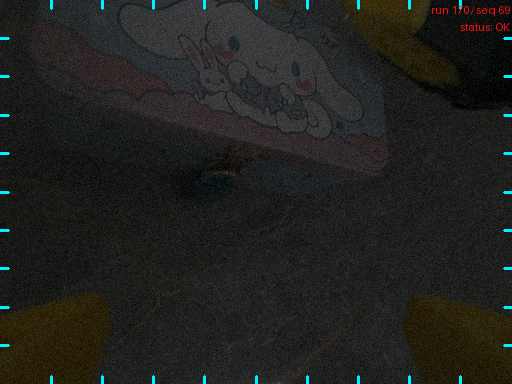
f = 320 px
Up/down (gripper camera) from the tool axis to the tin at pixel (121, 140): Up.
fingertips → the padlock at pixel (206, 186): 0.093 metres.
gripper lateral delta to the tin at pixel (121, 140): Left by 0.060 metres.
